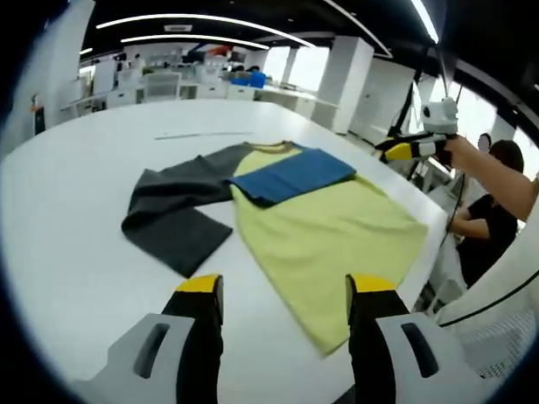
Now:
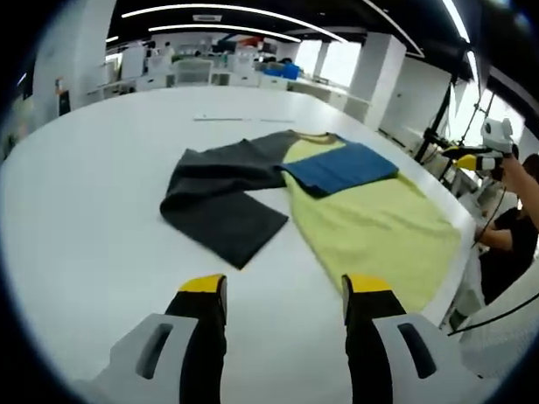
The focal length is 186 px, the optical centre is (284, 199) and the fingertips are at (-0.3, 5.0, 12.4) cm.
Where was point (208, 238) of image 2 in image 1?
[162, 252]
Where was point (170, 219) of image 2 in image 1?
[130, 236]
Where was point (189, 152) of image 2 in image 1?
[147, 172]
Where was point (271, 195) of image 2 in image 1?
[219, 208]
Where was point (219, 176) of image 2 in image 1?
[173, 193]
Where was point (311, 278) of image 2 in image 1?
[254, 285]
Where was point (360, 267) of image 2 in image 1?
[304, 272]
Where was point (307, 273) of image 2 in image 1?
[250, 280]
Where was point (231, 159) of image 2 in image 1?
[185, 176]
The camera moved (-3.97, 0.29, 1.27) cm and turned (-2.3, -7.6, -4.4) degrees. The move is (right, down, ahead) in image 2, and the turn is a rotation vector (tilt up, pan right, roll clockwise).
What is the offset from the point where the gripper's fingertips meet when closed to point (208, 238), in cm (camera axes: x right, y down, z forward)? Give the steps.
Same point in image 1: (162, 252)
Lens distortion: too large to triangulate
Depth by eye ≈ 17.8 cm
Right of the camera ≈ -7.8 cm
Down from the camera ≈ 4.0 cm
From the fingertips = (right, down, depth) − fingertips = (-7.8, 4.0, 17.8) − (-0.3, 5.0, 12.4) = (-7.5, -1.0, 5.4) cm
Between the fingers? no
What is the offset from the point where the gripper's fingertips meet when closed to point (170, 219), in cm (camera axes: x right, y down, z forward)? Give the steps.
Same point in image 1: (130, 236)
Lens distortion: too large to triangulate
Depth by eye ≈ 18.0 cm
Right of the camera ≈ -12.8 cm
Down from the camera ≈ 2.2 cm
From the fingertips = (right, down, depth) − fingertips = (-12.8, 2.2, 18.0) − (-0.3, 5.0, 12.4) = (-12.5, -2.8, 5.6) cm
Between the fingers? no
